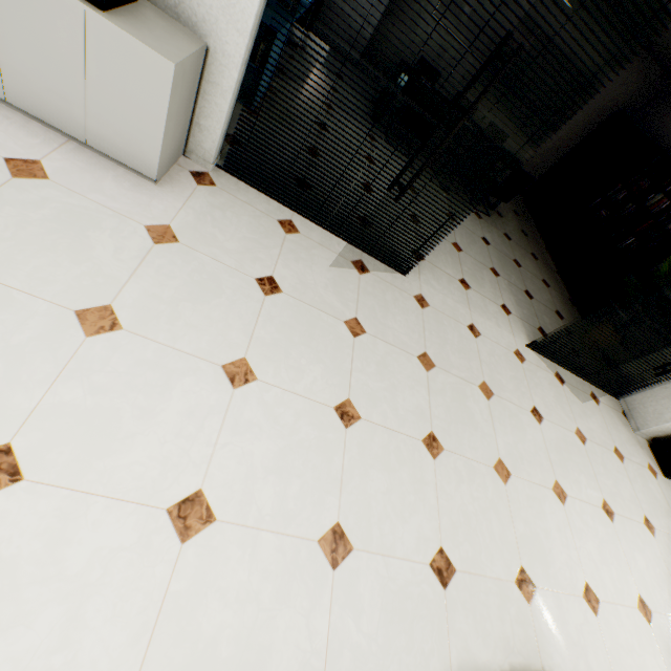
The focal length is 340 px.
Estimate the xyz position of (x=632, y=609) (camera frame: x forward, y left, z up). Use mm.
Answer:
(2707, -2398, -2212)

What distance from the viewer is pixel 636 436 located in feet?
14.9

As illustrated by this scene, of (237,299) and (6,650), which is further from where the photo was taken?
(237,299)

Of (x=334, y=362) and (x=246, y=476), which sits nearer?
(x=246, y=476)

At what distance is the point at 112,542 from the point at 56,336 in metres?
0.95

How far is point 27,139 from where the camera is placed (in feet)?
6.60

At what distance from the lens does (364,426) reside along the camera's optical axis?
2.24m

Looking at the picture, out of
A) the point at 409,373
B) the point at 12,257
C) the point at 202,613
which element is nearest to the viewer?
the point at 202,613

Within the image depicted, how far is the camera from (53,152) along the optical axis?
2062 mm

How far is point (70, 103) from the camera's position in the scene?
6.51 ft

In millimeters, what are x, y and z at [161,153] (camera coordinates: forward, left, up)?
(2188, 1131, 1186)

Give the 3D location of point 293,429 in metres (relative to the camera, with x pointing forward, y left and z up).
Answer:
(1.96, 0.25, -0.55)

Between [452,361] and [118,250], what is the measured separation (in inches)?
108

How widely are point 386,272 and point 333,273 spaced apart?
695 mm

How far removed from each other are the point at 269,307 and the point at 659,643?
13.3 ft

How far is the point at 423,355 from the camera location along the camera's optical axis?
296 cm

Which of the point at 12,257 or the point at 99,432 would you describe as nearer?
the point at 99,432

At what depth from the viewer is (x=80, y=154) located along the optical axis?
2154 millimetres

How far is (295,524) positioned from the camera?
170 centimetres

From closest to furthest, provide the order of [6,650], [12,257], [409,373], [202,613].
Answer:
[6,650] → [202,613] → [12,257] → [409,373]

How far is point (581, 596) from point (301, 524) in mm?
2345

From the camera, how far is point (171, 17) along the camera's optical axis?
79.8 inches

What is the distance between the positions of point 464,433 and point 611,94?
8.39 meters
